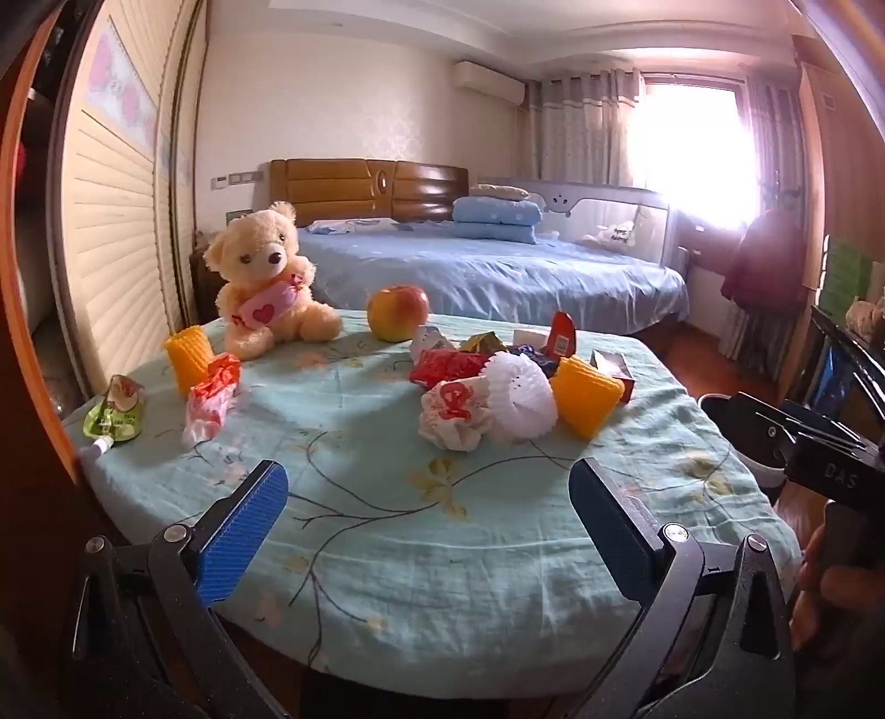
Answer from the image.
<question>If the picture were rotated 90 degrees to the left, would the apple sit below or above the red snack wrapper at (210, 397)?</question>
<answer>above</answer>
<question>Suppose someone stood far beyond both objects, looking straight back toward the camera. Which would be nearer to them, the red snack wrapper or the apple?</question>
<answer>the apple</answer>
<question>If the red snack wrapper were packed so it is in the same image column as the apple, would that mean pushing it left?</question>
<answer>no</answer>
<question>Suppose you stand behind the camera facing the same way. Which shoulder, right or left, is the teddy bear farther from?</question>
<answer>right</answer>
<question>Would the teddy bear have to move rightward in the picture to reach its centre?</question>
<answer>yes</answer>
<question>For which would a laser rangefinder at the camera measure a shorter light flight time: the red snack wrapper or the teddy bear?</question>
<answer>the red snack wrapper</answer>
